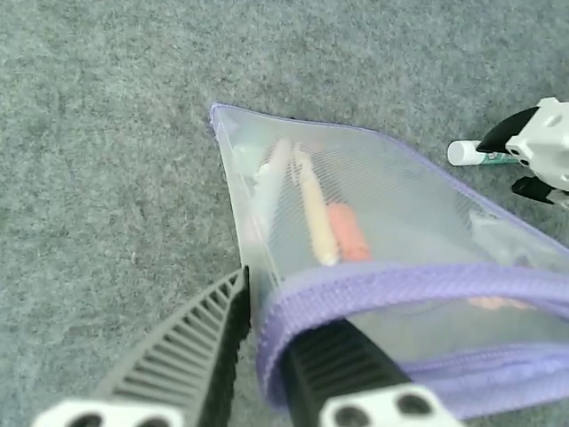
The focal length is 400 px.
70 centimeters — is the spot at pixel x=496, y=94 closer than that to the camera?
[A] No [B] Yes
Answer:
B
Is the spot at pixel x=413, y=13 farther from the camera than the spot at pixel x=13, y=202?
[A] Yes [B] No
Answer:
A
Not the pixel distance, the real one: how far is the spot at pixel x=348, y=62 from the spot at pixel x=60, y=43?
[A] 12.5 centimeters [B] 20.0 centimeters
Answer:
B
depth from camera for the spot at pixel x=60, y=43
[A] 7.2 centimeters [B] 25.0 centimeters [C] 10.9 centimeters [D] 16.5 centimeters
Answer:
B
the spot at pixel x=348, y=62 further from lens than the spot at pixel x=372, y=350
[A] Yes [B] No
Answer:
A
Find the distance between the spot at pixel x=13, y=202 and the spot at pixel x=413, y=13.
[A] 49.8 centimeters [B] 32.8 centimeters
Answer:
B
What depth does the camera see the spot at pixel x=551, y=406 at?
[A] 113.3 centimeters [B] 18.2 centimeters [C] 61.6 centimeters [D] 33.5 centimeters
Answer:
D
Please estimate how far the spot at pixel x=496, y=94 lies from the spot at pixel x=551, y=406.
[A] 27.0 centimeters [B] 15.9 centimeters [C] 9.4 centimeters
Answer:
A
